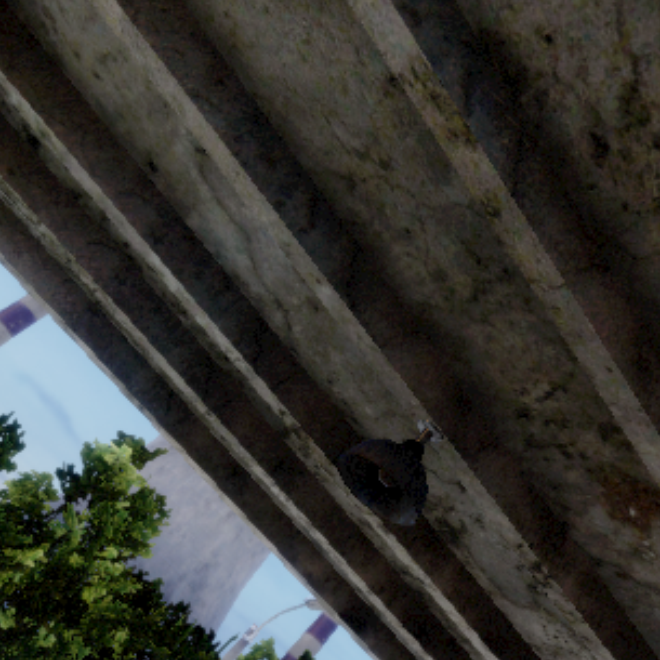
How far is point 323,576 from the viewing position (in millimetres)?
6741

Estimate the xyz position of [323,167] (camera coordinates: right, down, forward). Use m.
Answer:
(0.00, -0.78, 3.61)

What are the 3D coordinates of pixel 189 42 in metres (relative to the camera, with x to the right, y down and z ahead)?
(-0.60, -1.29, 3.58)

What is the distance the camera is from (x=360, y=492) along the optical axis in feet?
12.5

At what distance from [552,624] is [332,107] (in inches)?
153

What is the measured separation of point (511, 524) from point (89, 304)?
164 inches

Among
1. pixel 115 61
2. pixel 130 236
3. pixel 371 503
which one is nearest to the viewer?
pixel 371 503

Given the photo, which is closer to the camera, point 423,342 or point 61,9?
point 423,342

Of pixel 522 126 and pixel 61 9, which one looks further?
pixel 61 9

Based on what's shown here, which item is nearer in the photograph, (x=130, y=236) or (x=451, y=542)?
(x=130, y=236)

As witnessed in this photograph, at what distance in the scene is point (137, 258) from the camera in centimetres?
544

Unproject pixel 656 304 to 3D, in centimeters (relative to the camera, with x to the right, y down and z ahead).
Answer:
(137, -11, 273)

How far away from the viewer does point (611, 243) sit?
8.94 ft

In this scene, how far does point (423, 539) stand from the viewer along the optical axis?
16.4 ft

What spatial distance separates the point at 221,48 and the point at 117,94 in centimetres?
102

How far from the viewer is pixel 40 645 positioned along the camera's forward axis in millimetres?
21361

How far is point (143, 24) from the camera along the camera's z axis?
3.49 metres

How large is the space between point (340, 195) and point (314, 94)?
1.62ft

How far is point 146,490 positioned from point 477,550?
62.8ft

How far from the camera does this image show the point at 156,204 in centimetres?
468

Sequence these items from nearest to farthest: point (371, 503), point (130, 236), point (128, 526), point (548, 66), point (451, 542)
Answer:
point (548, 66)
point (371, 503)
point (130, 236)
point (451, 542)
point (128, 526)

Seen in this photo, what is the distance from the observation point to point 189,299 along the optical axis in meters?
4.68

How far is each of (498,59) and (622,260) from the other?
0.91m
